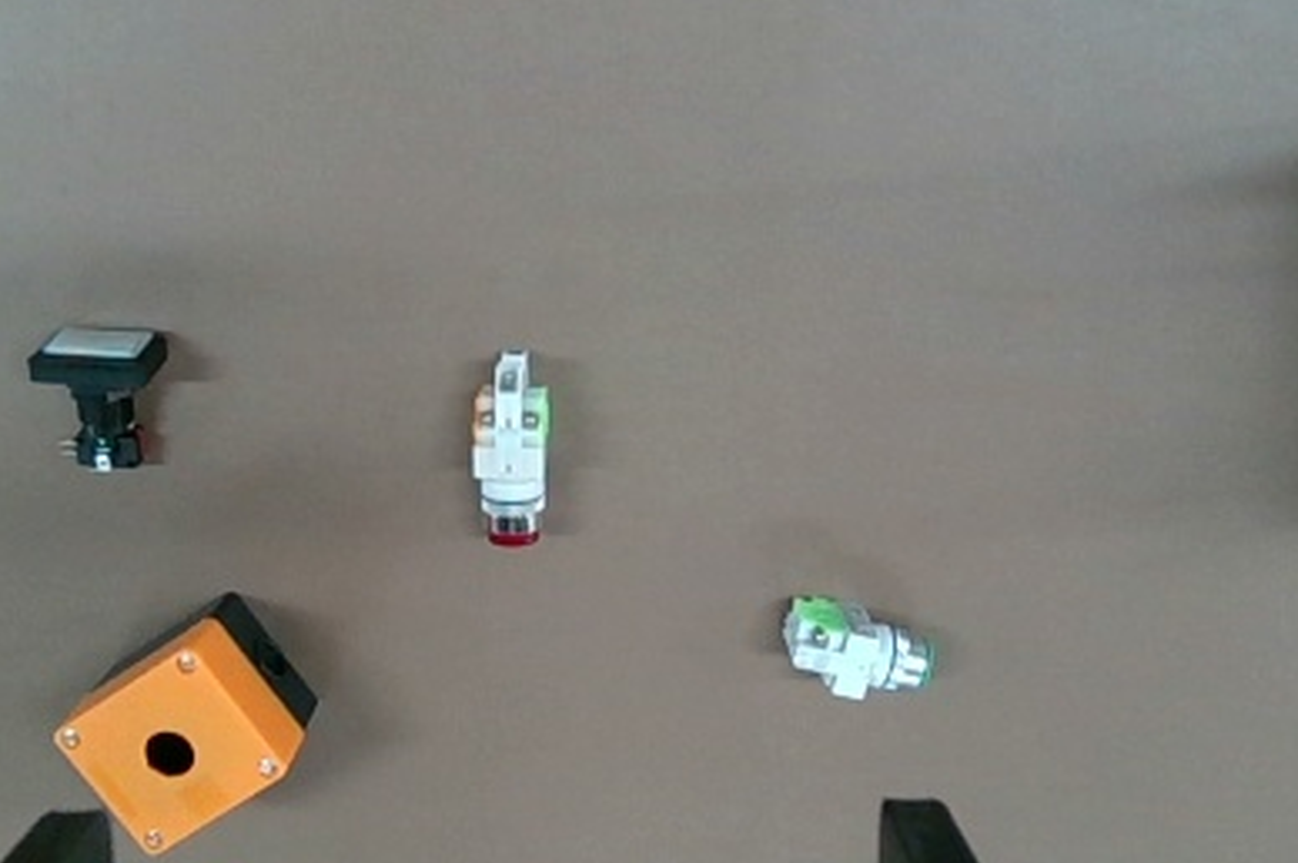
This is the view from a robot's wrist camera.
To put a marker next to the white switch on the side nearest the white cap at (x=105, y=382), should it go on the left or right of the white switch in the photo?
Answer: left
Suppose the frame were flipped horizontally; would the white switch then be leftward of the white cap at (x=105, y=382)?
Answer: yes
Suppose the image is mirrored so that its top and bottom trade places. Is the orange box at (x=185, y=724) then on the right or left side?
Answer: left
Counting pixel columns from the left edge, does the orange box at (x=185, y=724) come before the middle column?
Answer: yes
